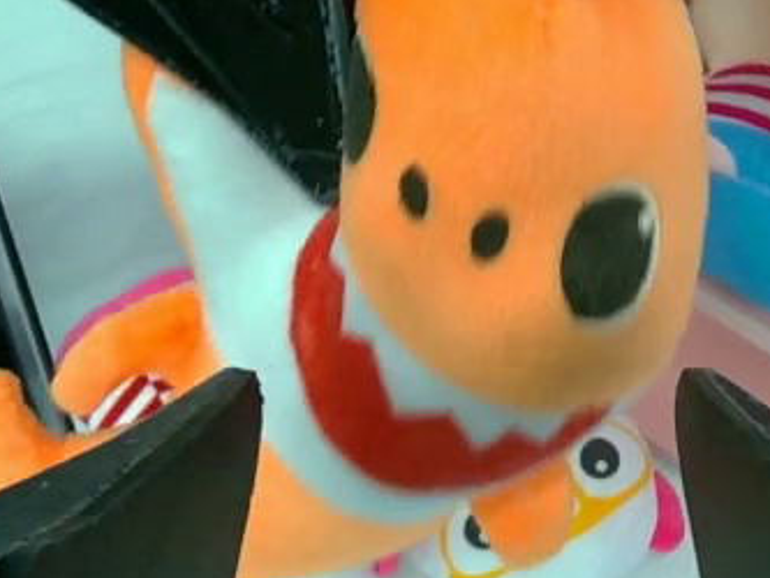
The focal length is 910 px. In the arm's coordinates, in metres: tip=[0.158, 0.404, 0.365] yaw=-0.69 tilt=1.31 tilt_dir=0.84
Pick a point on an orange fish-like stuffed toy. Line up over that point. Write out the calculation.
Orange fish-like stuffed toy: pixel (435, 327)
Going straight down, the gripper lands at: (467, 387)
Offset right in the image: about -0.006 m
Offset up in the image: about 0.008 m
Image right, in the arm's axes = (cos(yaw), sin(yaw)) = (cos(-0.69), sin(-0.69)) = (0.771, -0.637)
Image up, in the arm's axes = (-sin(yaw), cos(yaw)) = (0.637, 0.771)
Move = offset right * image right + offset up * image up = -0.006 * (0.771, -0.637) + 0.008 * (0.637, 0.771) = (0.000, 0.010) m
New position = tip + move = (0.158, 0.404) + (0.000, 0.010) = (0.158, 0.414) m
Distance to move = sqrt(0.000^2 + 0.010^2) = 0.010 m
Lined up to begin with (within 0.02 m)? 0.010 < 0.02, so yes
